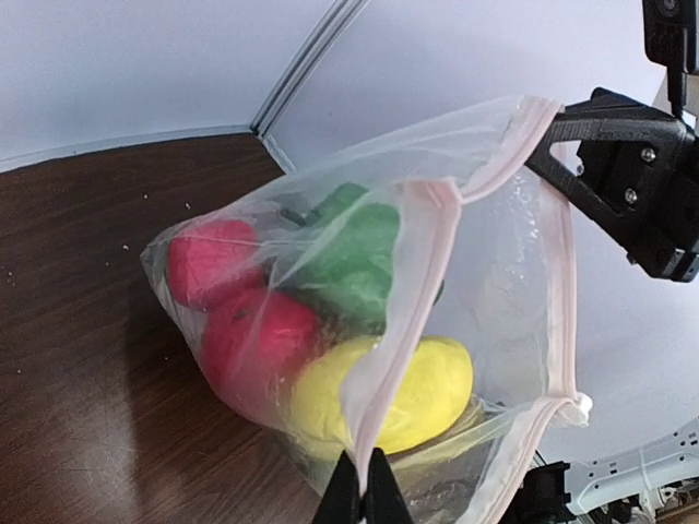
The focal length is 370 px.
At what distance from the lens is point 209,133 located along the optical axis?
55.1cm

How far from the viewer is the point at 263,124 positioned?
65.4 cm

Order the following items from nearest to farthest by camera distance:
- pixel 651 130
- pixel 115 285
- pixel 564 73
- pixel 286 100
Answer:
pixel 651 130 → pixel 115 285 → pixel 564 73 → pixel 286 100

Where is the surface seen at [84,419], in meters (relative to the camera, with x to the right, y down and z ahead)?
(-0.236, 0.126, 0.238)

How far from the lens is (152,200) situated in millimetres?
408

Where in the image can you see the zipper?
(414, 319)

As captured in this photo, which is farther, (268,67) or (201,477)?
(268,67)

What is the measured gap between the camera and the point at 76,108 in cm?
33.4

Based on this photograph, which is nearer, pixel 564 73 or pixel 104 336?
pixel 104 336

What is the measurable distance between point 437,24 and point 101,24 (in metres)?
0.465

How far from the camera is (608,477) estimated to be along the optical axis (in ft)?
1.049

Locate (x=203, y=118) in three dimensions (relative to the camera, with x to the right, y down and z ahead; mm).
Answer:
(-261, -260, 544)

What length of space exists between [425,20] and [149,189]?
0.476 meters

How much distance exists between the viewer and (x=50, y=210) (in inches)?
12.05

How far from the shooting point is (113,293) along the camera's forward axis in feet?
1.042

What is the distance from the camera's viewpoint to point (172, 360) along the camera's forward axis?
1.067 ft

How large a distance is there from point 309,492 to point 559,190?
0.355 metres

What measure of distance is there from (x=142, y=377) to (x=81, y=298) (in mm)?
101
